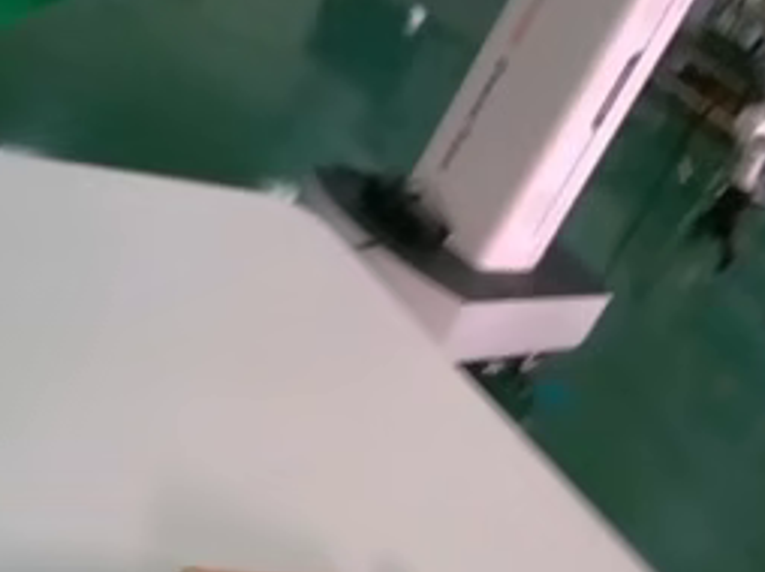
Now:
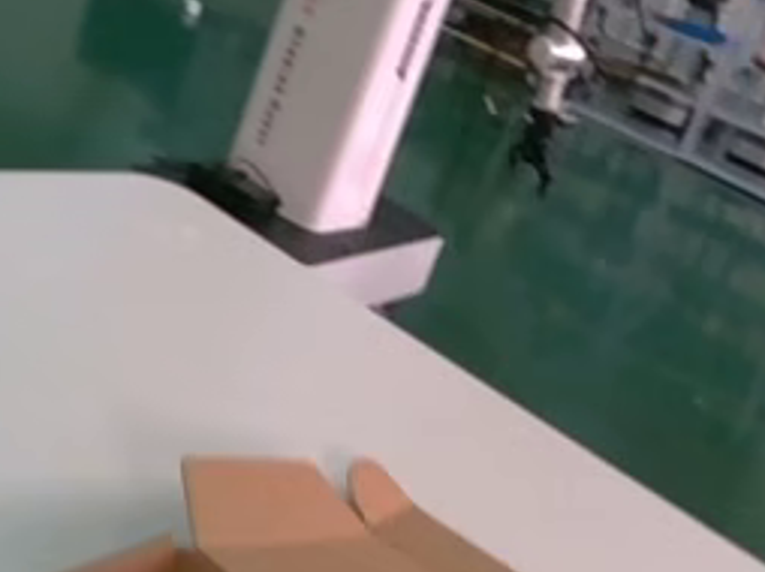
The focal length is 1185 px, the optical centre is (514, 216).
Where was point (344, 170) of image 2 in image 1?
[520, 212]
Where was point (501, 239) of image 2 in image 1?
[677, 301]
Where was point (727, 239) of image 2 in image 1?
out of view
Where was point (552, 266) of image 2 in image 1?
[723, 343]
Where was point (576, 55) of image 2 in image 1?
out of view
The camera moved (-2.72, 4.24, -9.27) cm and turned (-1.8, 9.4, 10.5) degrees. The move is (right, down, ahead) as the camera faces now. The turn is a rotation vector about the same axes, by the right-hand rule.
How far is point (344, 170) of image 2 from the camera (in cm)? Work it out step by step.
Match in image 1: (520, 212)
Lens distortion: small
Corrected for the turn = (520, 212) rotated by (1.8, -9.4, -10.5) degrees = (321, 192)
Parallax in x = 321 − 344 = -23 px
Pixels from centre = 321 − 514 = -193 px
Depth = (focal length × move right − pixels from centre × move ahead) ÷ parallax = (1185 × (-2.72) − (-193) × (-9.27)) ÷ (-23) = (-3223.2 − 1789.11) ÷ (-23) = -5012.31 ÷ (-23) = 217.9 cm
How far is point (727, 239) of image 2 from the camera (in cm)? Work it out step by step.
Match in image 1: out of view, so can't triangulate
Estimated depth ≈ 420.2 cm
